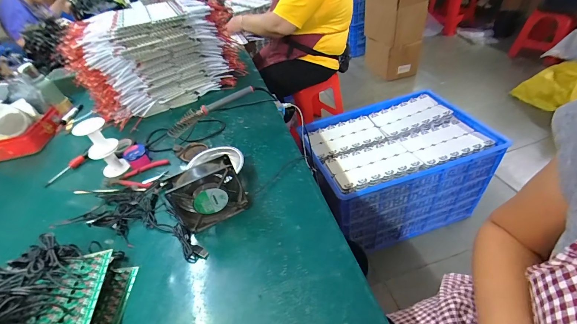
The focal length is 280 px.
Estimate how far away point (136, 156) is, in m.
0.659
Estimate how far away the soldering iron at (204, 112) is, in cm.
68.0
